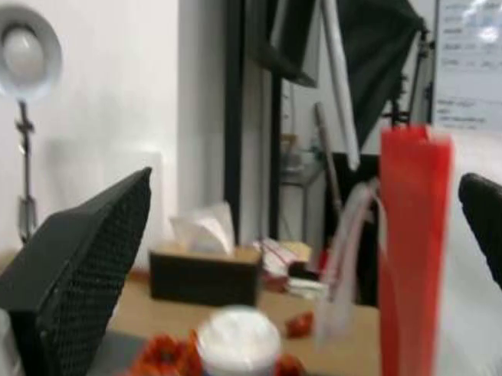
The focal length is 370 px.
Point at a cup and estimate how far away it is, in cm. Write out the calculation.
Pixel: (239, 342)
Opposite edges: (202, 362), (274, 363)
Apparent size = sqrt((274 - 202)^2 + (363 - 362)^2) = 72 px
True size: about 7.6 cm
Distance from the camera = focal length * true size / apparent size = 370 * 7.6 / 72 = 39.1 cm
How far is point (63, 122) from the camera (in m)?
0.929
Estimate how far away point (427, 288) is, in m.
0.189
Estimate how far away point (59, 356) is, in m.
0.072
